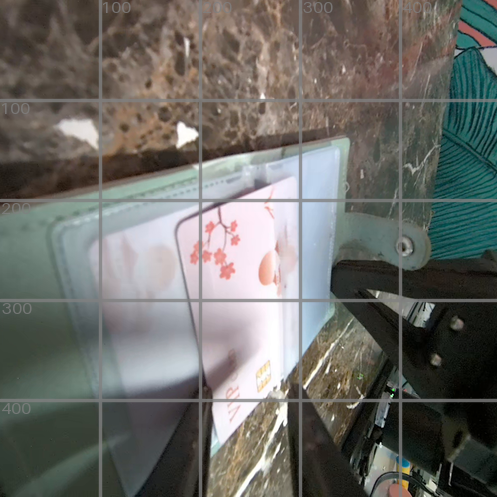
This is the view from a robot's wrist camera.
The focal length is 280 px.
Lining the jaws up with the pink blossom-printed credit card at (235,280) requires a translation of 3 mm left and 33 mm up.
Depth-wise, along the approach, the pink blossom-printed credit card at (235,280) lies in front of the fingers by 19 mm.
